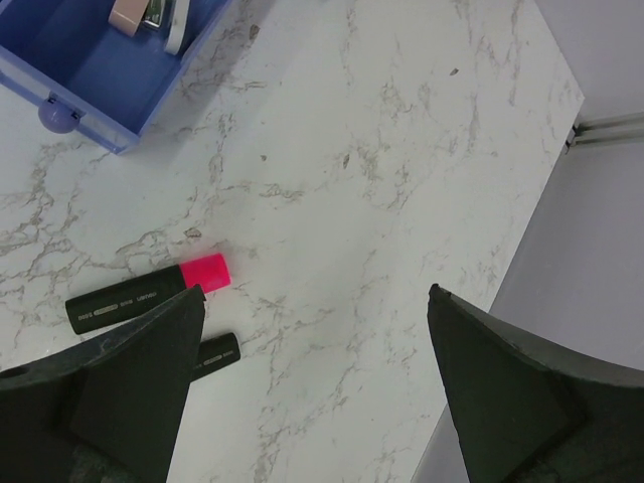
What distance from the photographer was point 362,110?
36.3cm

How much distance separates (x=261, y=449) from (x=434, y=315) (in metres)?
0.265

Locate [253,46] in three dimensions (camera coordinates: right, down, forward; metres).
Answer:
(-0.052, -0.152, 0.305)

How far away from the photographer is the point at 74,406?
0.070 m

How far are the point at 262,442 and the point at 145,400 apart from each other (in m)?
0.272

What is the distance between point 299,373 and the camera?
35.1 centimetres

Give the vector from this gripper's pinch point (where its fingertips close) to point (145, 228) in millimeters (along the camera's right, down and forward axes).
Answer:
(-121, -30, 126)

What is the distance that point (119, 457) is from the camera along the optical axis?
8.6cm

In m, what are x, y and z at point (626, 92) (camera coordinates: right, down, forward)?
(0.416, -0.204, 0.529)

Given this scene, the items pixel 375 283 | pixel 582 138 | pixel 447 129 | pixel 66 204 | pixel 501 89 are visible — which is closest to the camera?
pixel 66 204

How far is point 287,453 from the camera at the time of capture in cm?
35.1

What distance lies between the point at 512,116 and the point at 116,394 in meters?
0.523

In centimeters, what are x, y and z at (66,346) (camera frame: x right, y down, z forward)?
(-16.6, 6.8, 25.5)

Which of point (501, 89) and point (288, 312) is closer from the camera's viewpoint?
point (288, 312)

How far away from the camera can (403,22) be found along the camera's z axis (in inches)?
14.96

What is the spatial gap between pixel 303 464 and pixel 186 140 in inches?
11.83

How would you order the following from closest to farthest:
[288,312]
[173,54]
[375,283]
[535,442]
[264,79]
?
1. [535,442]
2. [173,54]
3. [264,79]
4. [288,312]
5. [375,283]

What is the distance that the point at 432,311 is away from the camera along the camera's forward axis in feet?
0.466

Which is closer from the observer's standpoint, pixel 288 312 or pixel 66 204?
pixel 66 204

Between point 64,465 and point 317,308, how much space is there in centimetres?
28.9

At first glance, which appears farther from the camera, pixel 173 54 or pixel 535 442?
pixel 173 54

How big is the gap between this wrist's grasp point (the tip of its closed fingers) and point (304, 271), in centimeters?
19.6

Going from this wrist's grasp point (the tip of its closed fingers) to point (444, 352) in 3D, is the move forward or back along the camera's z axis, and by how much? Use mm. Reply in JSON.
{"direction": "back", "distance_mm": 19}

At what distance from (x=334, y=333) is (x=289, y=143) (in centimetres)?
17.6

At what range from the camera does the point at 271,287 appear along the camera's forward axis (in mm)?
330

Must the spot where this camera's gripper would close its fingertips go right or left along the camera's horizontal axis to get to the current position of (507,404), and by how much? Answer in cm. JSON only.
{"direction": "right", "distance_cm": 4.4}

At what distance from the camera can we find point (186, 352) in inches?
5.09
